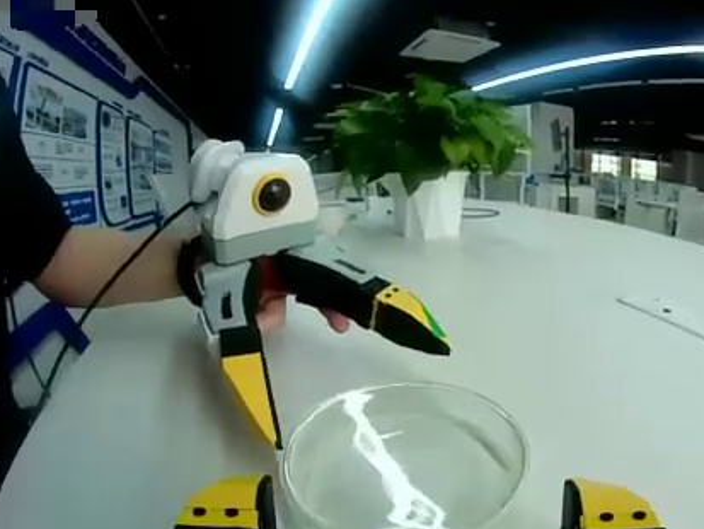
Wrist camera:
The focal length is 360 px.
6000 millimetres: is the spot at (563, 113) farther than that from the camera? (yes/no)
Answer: no
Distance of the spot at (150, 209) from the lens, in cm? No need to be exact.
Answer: 387 centimetres
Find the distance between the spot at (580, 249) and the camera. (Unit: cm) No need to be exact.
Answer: 53 centimetres
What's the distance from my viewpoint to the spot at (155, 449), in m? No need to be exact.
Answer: 0.17 metres
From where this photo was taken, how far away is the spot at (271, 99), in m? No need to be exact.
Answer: 5.64 metres
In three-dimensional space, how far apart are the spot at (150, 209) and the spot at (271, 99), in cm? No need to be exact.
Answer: 291 centimetres
